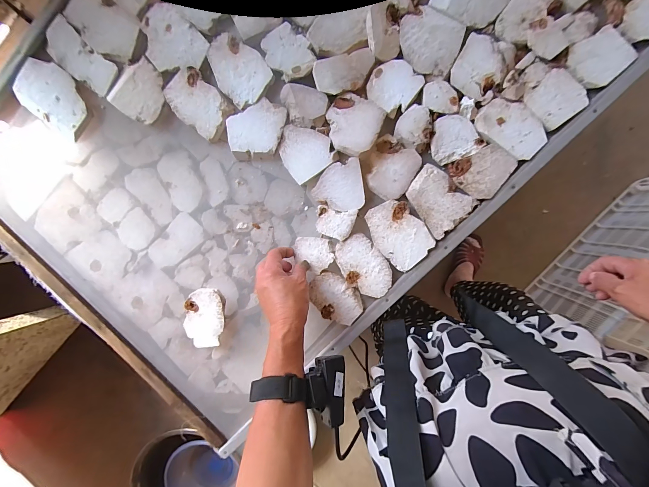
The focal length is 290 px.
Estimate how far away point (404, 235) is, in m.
0.416
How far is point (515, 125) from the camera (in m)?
0.387
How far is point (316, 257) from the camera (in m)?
0.435
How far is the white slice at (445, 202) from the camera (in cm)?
40.9
